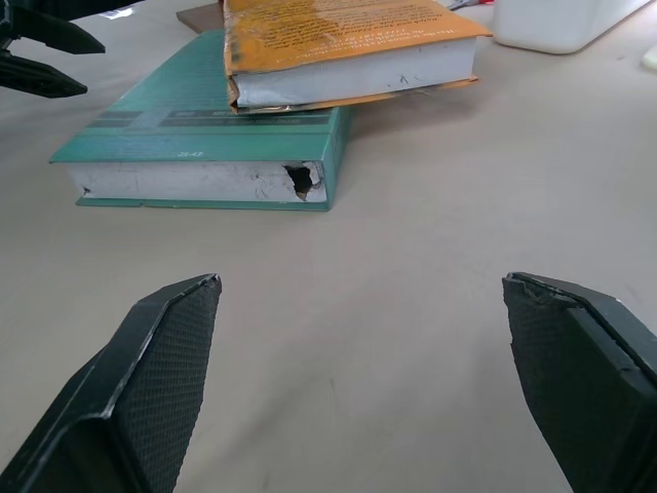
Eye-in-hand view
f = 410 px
quick q: the spot at 449,71 under 10 cm from the cam? Answer in JSON. -> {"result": false}
quick q: the spot at 364,36 under 9.5 cm from the cam? Answer in JSON. -> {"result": false}
quick q: the spot at 415,168 under 47 cm from the cam? Answer in JSON. -> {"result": true}
quick q: the spot at 390,84 under 60 cm from the cam? Answer in JSON. -> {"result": true}
quick q: the spot at 383,232 under 10 cm from the cam? Answer in JSON. -> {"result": false}
quick q: the spot at 303,292 under 30 cm from the cam? Answer in JSON. -> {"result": true}
